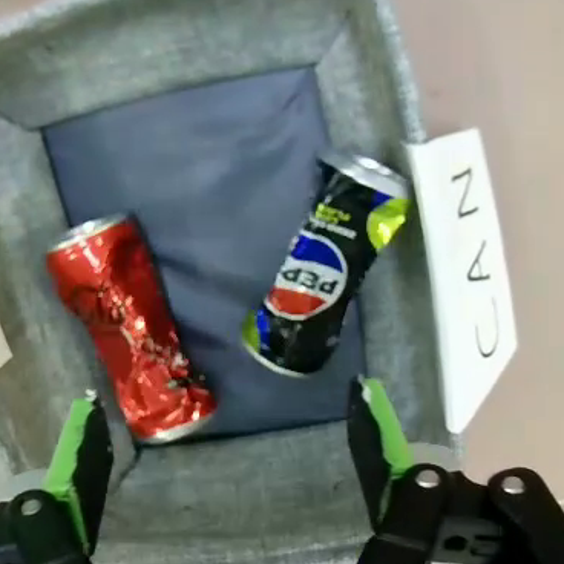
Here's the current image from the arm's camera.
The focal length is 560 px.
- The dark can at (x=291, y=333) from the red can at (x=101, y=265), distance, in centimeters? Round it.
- 11 centimeters
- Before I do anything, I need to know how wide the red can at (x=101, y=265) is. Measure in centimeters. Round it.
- Approximately 4 centimeters.
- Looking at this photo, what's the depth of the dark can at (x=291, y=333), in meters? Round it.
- The dark can at (x=291, y=333) sits about 0.29 meters away.
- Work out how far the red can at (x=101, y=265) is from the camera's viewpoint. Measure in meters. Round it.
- 0.28 meters from the camera.
